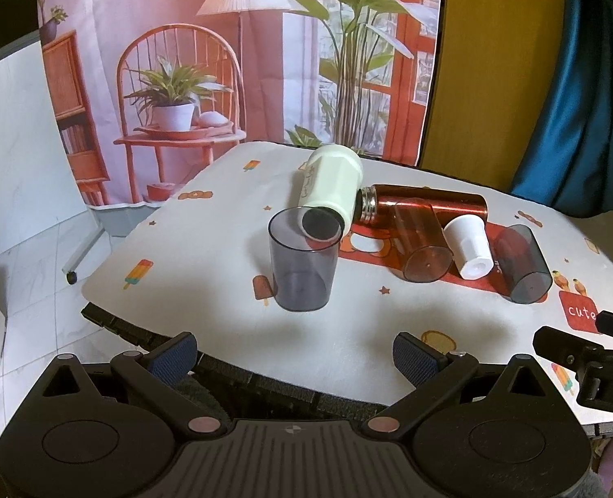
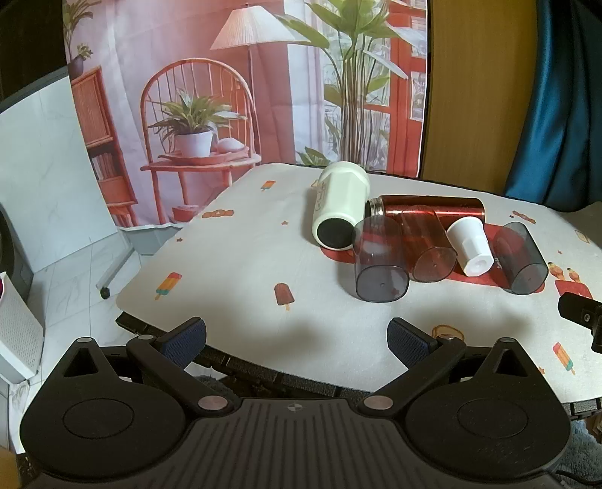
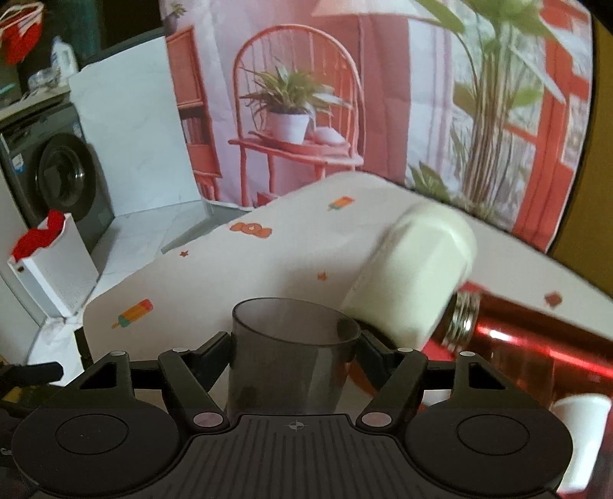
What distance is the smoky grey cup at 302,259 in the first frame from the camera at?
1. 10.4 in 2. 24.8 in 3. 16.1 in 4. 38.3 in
1
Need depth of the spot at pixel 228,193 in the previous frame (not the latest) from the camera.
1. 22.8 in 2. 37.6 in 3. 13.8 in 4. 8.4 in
1
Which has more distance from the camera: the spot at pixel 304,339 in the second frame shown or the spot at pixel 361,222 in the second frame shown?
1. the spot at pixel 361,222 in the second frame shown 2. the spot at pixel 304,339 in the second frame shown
1
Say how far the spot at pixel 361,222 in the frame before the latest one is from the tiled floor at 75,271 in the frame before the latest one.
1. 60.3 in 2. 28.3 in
1
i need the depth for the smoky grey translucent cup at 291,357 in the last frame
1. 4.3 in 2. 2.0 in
1
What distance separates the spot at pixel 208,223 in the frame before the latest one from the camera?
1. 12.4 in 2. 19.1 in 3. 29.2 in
2
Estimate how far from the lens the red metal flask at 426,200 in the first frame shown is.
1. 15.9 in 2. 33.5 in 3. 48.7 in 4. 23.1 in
1
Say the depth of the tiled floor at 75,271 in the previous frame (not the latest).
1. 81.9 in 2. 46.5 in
2
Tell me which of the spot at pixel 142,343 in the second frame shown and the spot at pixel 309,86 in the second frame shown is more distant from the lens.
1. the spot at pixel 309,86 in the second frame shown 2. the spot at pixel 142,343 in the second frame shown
1
